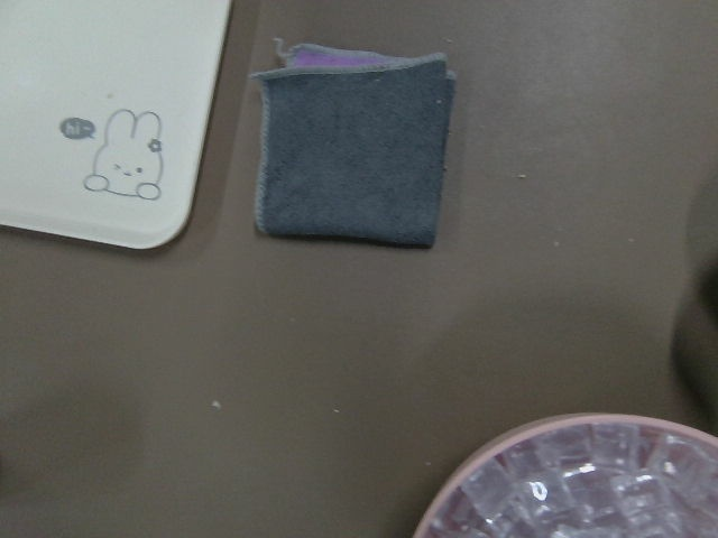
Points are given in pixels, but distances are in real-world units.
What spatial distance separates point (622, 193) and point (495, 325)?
0.118 m

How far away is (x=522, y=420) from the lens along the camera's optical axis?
0.335m

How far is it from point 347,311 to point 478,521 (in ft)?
0.489

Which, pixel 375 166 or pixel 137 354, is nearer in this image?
pixel 375 166

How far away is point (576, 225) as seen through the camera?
338 millimetres

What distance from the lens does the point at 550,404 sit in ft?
1.094

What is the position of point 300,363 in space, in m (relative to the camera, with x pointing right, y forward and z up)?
(-0.041, 0.355, -0.066)

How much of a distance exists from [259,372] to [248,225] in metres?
0.103

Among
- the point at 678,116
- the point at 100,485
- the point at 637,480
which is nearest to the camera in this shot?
the point at 637,480

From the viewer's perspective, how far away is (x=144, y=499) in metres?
0.362

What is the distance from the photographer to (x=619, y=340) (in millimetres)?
330

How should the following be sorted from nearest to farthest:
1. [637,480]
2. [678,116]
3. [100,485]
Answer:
[637,480], [678,116], [100,485]

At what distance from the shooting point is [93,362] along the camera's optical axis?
1.223 feet

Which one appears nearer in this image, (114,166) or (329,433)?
(329,433)

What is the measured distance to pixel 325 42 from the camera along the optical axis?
1.196 feet

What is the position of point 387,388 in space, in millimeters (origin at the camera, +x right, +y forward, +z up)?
(18, 347, -81)

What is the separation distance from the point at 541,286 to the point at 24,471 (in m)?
0.388

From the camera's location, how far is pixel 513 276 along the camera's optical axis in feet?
1.118

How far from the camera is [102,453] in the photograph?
368mm

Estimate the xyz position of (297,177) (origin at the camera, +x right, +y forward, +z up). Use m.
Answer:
(-0.042, 0.350, 0.061)

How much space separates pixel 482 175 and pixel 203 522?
0.998ft

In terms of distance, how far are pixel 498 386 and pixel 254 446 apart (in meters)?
0.170
